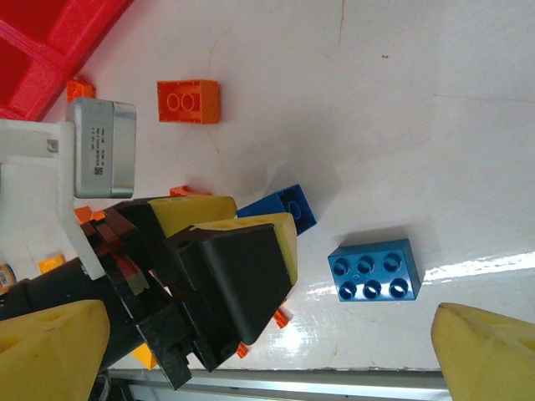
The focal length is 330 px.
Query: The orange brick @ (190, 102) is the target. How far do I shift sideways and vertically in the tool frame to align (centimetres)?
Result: It's 6.1 cm to the left and 2.7 cm up.
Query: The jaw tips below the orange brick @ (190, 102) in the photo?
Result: Yes.
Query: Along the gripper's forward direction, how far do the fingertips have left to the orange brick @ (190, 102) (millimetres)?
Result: Close to 187 mm.
